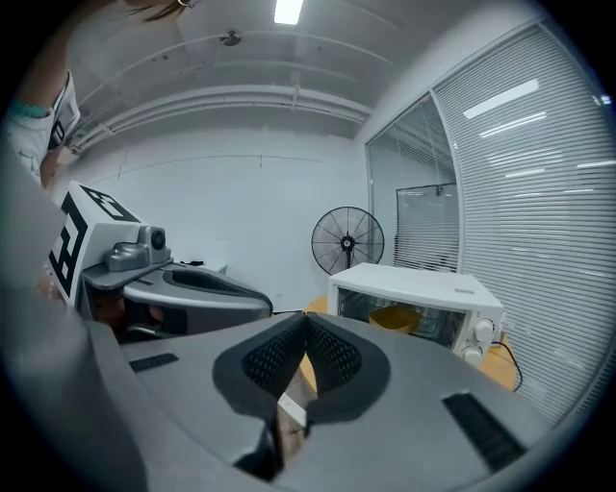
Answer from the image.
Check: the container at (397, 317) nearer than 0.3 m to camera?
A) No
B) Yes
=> A
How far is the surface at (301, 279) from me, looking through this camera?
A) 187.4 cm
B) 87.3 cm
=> A
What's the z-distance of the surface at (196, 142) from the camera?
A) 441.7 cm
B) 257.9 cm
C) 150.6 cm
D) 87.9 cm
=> C
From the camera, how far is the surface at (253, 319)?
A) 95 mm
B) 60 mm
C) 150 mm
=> A
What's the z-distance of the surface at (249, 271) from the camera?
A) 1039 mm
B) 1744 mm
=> B
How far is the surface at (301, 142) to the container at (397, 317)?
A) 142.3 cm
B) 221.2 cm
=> B
